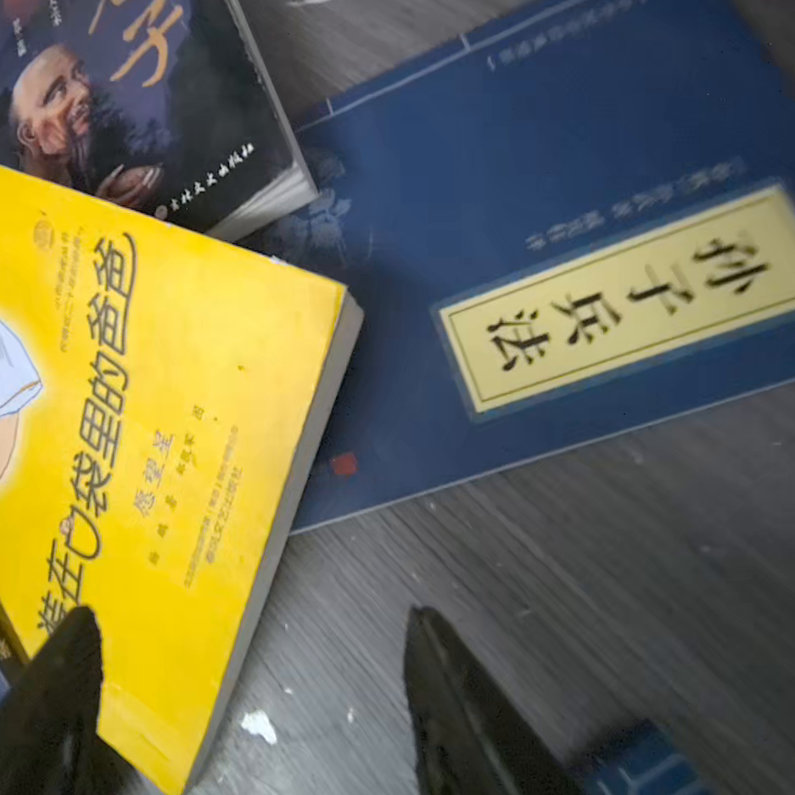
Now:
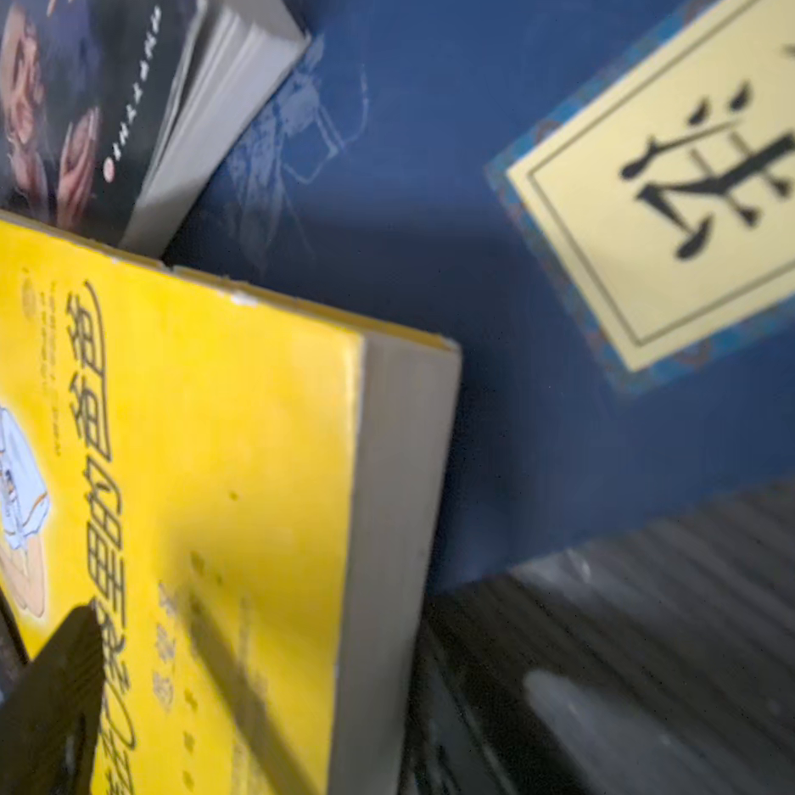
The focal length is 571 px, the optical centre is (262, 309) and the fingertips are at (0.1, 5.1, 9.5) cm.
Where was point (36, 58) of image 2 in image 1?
[83, 101]
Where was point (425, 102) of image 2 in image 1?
[403, 261]
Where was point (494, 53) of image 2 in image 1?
[441, 253]
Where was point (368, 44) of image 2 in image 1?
[375, 218]
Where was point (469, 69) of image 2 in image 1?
[428, 255]
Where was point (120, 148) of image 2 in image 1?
[178, 204]
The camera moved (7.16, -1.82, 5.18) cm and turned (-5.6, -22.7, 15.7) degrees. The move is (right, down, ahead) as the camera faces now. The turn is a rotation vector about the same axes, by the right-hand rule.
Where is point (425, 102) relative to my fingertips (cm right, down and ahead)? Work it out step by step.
Same point in image 1: (403, 261)
Lens distortion: small
Without the rotation = (403, 261) rotated by (5.6, 22.7, -15.7) degrees = (655, 108)
Disparity in x = 655 − 425 = 230 px
Pixels from centre = 655 − 262 = 393 px
Depth = (focal length × move right − pixels from centre × move ahead) / disparity = (571 × 7.16 − 393 × 5.18) / 230 = (4088.36 − 2035.74) / 230 = 2052.62 / 230 = 8.9 cm
Right of the camera ≈ 2.6 cm
Down from the camera ≈ -3.0 cm
Offset = (right, down, depth) − fingertips = (2.6, -3.0, 8.9) − (0.1, 5.1, 9.5) = (2.5, -8.1, -0.6) cm
Between the fingers? no
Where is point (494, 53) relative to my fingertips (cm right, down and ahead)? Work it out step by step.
Same point in image 1: (441, 253)
Lens distortion: small
Without the rotation = (441, 253) rotated by (5.6, 22.7, -15.7) degrees = (708, 80)
Disparity in x = 708 − 494 = 214 px
Pixels from centre = 708 − 262 = 446 px
Depth = (focal length × move right − pixels from centre × move ahead) / disparity = (571 × 7.16 − 446 × 5.18) / 214 = (4088.36 − 2310.28) / 214 = 1778.08 / 214 = 8.3 cm
Right of the camera ≈ 3.4 cm
Down from the camera ≈ -3.5 cm
Offset = (right, down, depth) − fingertips = (3.4, -3.5, 8.3) − (0.1, 5.1, 9.5) = (3.3, -8.6, -1.2) cm
Between the fingers? no
